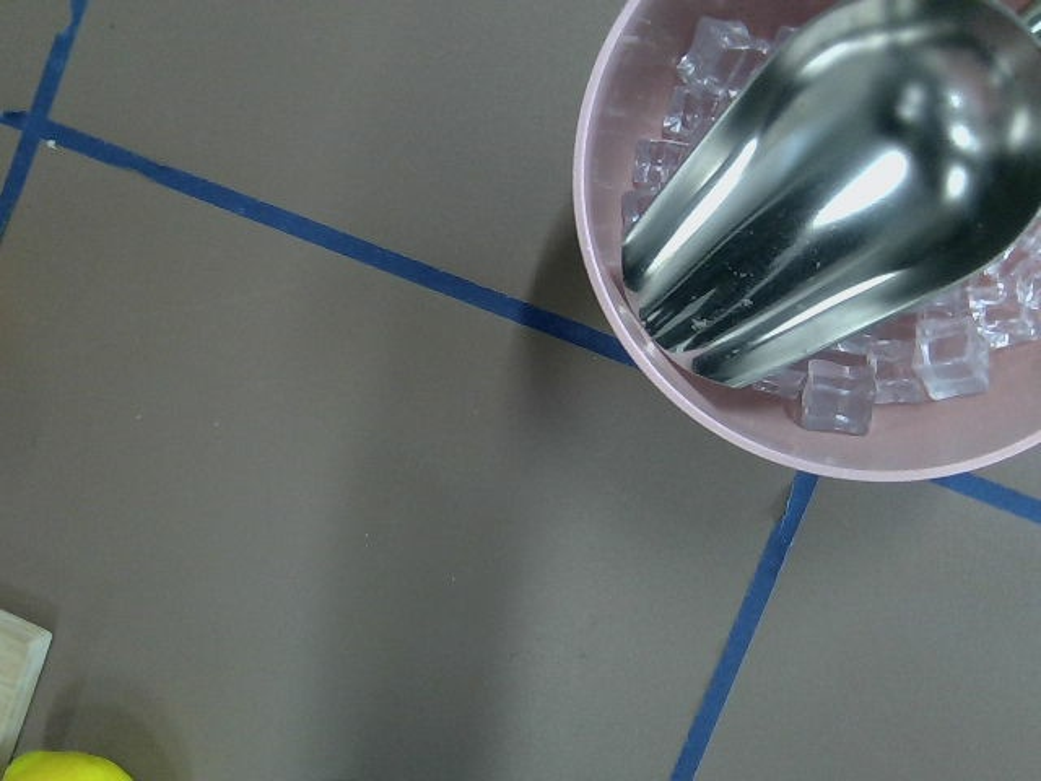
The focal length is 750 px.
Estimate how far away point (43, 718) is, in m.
0.376
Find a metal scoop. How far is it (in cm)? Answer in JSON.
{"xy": [869, 171], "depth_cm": 26.0}
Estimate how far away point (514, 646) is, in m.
0.357
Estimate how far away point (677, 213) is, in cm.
27.5
